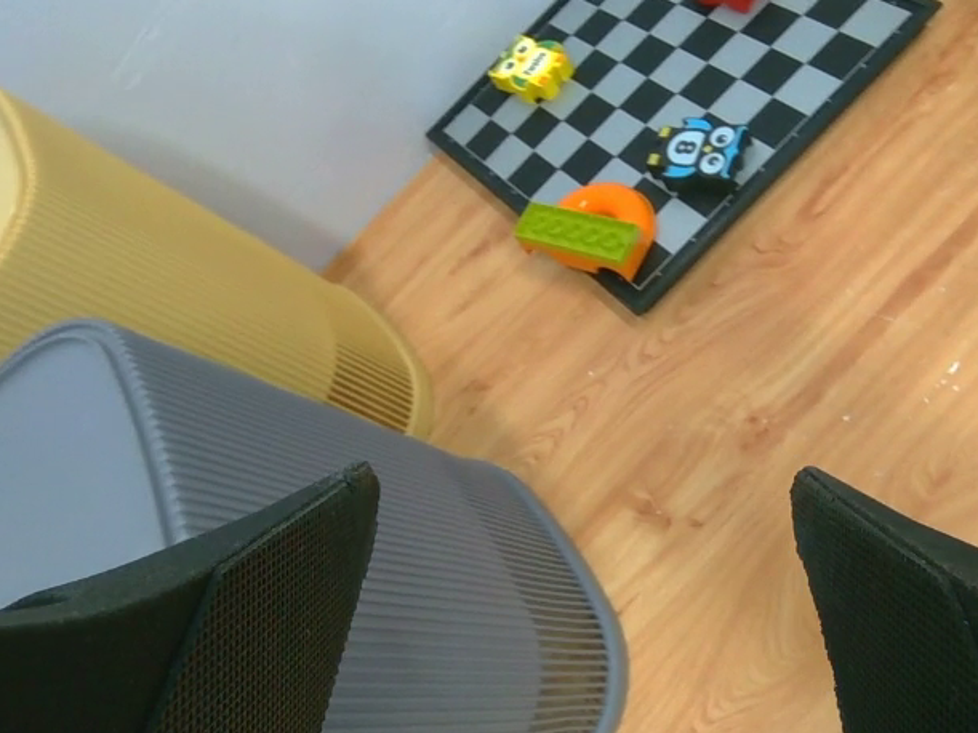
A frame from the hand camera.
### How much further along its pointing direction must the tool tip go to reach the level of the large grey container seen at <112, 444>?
4.9 cm

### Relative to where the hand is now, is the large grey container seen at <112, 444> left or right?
left

